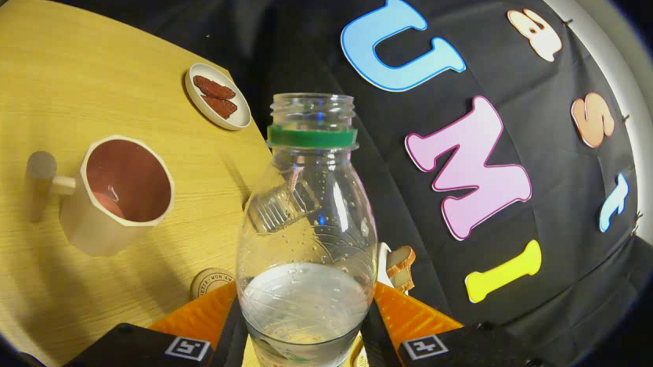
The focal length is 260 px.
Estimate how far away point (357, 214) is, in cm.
9.3
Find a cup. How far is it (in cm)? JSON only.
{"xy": [116, 219], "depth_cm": 13.7}
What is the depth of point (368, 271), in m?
0.096
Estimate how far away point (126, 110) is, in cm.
32.6
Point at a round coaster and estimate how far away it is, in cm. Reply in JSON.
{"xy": [213, 278], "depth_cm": 27.8}
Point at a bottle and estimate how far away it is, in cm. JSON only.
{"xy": [307, 257], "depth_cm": 8.8}
